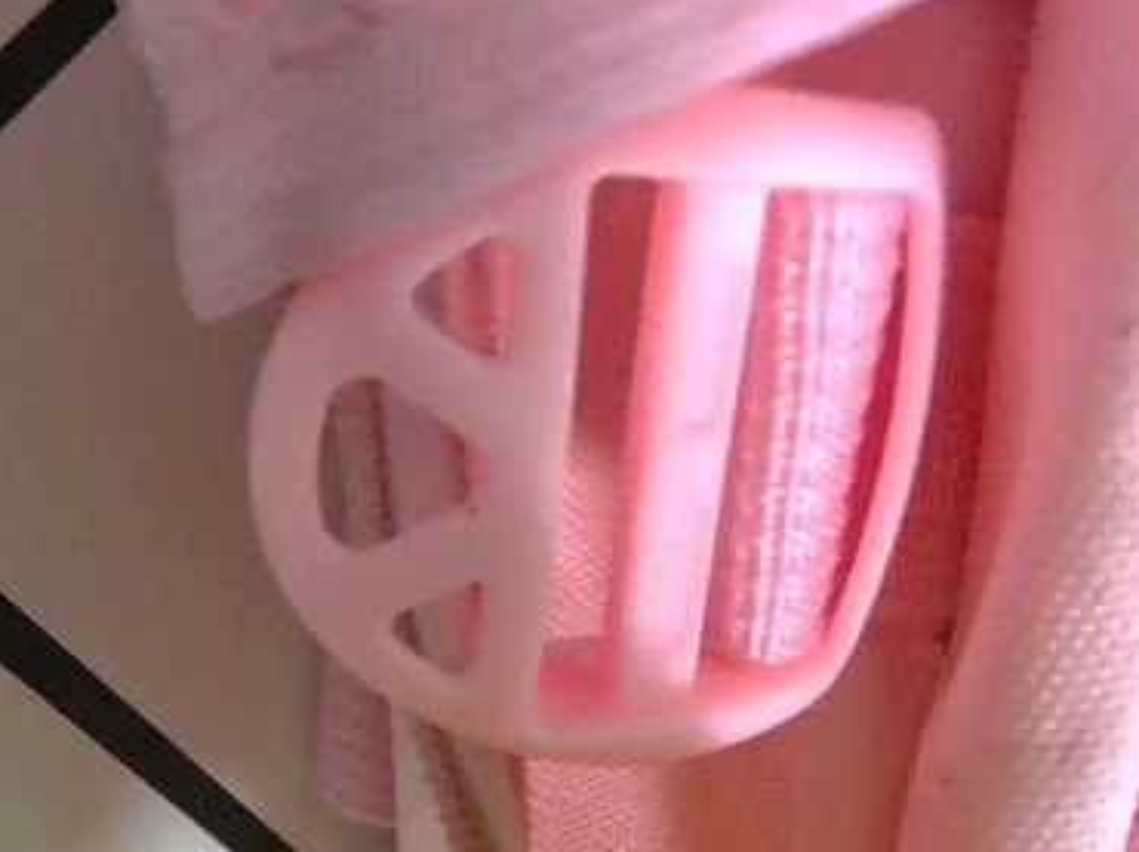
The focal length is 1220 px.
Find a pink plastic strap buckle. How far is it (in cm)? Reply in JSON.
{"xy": [629, 693], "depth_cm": 7.3}
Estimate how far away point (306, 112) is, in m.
0.064
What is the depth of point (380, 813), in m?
0.118
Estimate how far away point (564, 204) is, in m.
0.063
